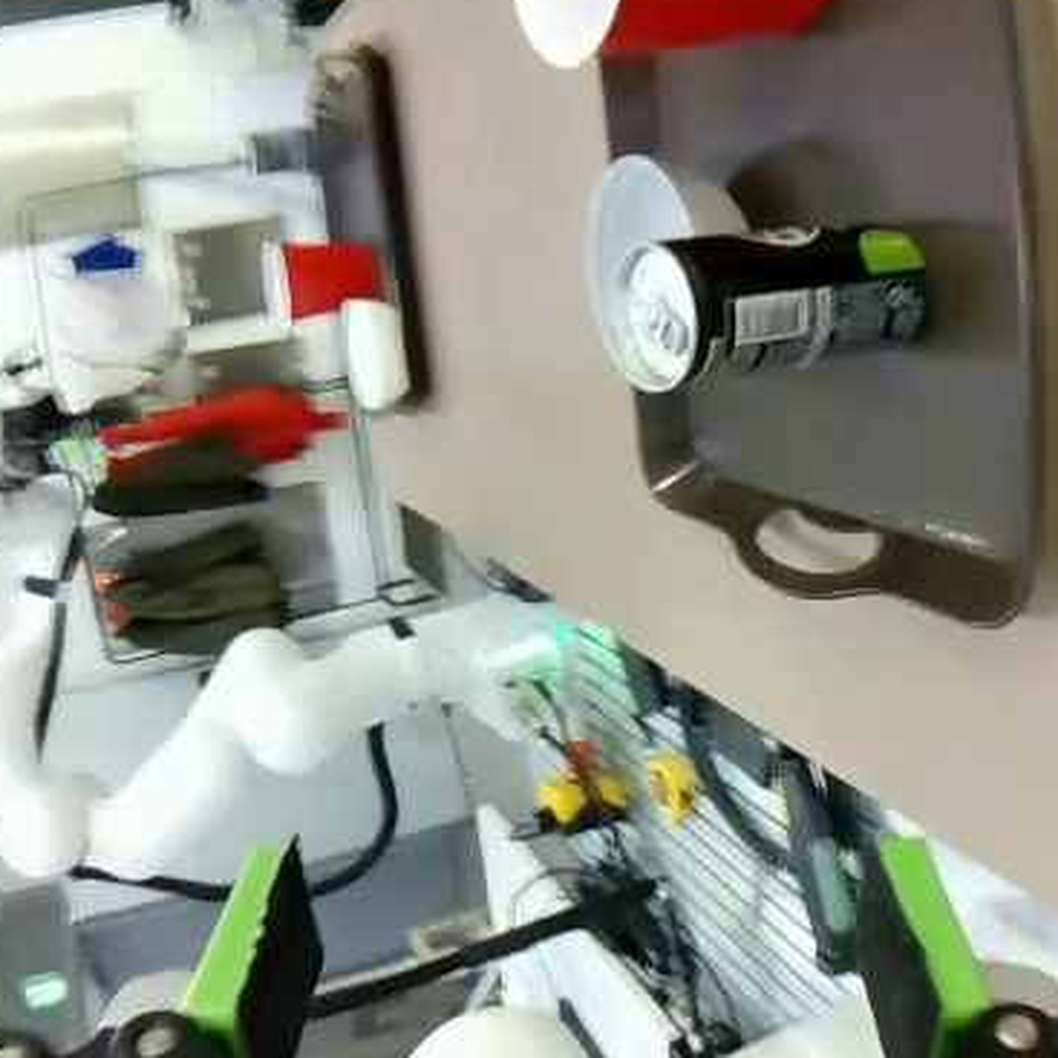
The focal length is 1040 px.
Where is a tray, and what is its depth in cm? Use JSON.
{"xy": [880, 116], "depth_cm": 38.0}
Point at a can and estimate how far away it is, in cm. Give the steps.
Pixel: (771, 298)
Opposite edges: (757, 232), (780, 366)
Size in pixels = sqrt((780 - 757)^2 + (366 - 232)^2) = 136 px
True size: about 4.8 cm
Depth = focal length * true size / size in pixels = 1040 * 4.8 / 136 = 36.7 cm
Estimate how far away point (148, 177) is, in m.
3.79
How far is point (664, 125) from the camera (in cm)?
52.4
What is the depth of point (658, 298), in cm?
35.0
